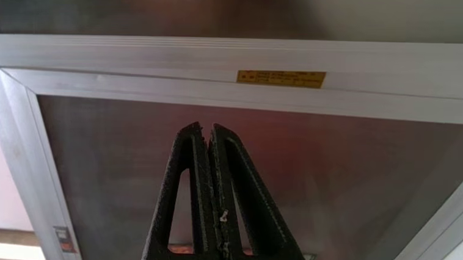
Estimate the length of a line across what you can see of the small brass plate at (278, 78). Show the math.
Actual size ~ 8.9 cm
Opposite edges: (236, 78), (324, 80)
Size in pixels = sqrt((324 - 236)**2 + (80 - 78)**2) = 88 px
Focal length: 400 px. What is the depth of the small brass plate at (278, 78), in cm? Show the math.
Depth = focal length * actual size / size in pixels = 400 * 8.9 / 88 = 40.5 cm
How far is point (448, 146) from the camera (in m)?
0.463
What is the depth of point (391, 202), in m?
0.548
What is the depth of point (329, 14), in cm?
36.1
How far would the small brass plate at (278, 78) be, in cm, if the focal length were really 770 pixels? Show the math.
Depth = focal length * actual size / size in pixels = 770 * 8.9 / 88 = 77.9 cm
